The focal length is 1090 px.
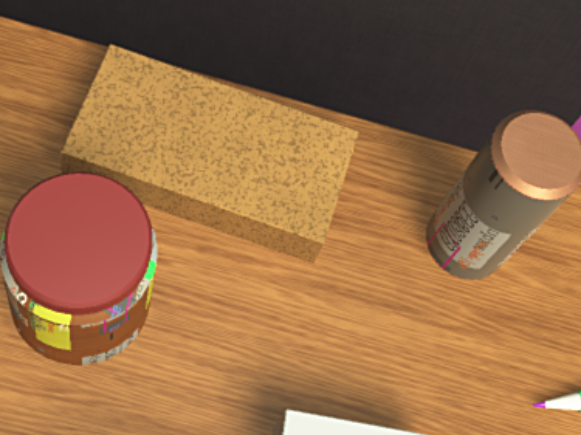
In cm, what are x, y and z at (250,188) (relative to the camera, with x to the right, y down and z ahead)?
(-2.4, -1.8, 64.5)

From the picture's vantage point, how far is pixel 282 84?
139.1 centimetres

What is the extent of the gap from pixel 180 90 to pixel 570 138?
23.5 cm

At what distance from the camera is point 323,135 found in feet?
2.187

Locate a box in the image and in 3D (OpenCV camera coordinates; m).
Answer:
[211,152], at (-0.047, -0.039, 0.650)

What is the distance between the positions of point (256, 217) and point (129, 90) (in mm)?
111

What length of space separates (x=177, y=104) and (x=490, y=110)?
752mm

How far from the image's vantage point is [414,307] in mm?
671

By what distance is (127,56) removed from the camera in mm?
665

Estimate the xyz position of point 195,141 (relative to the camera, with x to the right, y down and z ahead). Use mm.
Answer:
(-57, -46, 651)

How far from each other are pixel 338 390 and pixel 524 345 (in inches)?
4.80

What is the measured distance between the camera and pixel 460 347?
26.22 inches

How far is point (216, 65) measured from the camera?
54.57 inches

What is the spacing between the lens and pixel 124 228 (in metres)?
0.551

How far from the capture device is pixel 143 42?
4.511 ft
